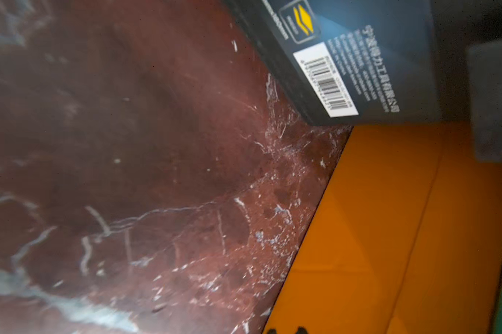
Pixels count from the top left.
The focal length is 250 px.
<question>Say the depth of the white barcode sticker. (Unit: meters) Just the number.</question>
<answer>0.119</answer>
<question>Along its longest axis, how long is the white barcode sticker? (Unit: meters) Just the number.</question>
<answer>0.040</answer>
